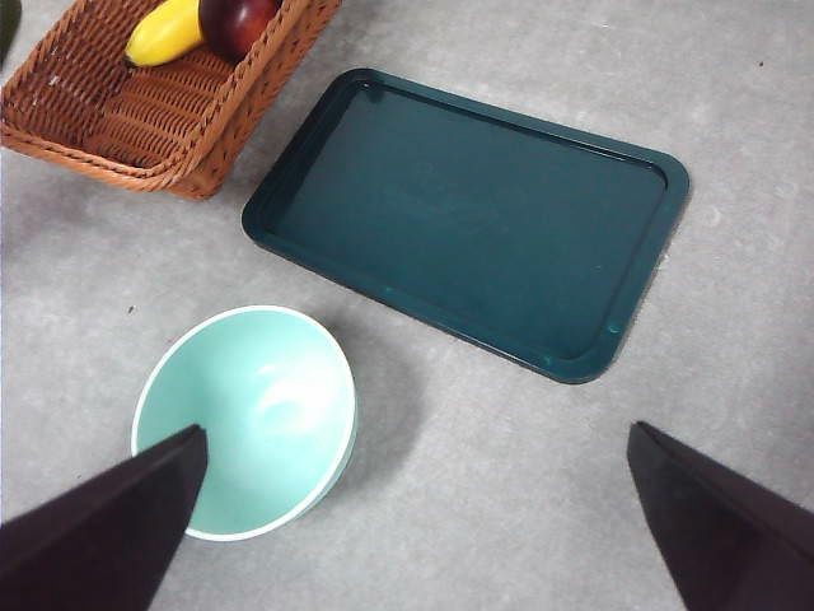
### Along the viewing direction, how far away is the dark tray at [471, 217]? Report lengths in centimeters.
37.5 centimeters.

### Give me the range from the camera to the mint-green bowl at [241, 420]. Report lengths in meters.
0.344 meters.

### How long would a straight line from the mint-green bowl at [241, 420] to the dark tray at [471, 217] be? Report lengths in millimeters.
192 millimeters.

